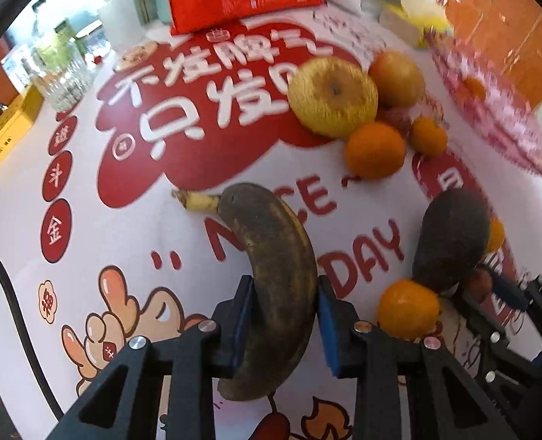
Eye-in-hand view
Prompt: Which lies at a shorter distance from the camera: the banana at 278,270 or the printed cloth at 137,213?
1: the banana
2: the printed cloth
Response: 1

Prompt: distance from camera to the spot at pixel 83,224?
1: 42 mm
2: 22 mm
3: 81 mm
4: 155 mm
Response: 4

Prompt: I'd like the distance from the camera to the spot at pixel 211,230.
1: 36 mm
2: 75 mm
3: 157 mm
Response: 3

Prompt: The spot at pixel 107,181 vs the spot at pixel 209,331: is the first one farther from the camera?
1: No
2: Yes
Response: 2

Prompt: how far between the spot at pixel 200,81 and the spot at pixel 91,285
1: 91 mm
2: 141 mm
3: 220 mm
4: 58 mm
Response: 3

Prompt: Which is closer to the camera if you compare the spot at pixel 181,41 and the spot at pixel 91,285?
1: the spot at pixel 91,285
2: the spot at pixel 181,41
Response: 1

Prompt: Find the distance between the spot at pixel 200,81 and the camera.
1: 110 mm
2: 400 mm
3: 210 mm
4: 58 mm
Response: 3

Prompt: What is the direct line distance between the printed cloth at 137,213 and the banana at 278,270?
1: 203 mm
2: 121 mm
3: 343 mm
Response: 2

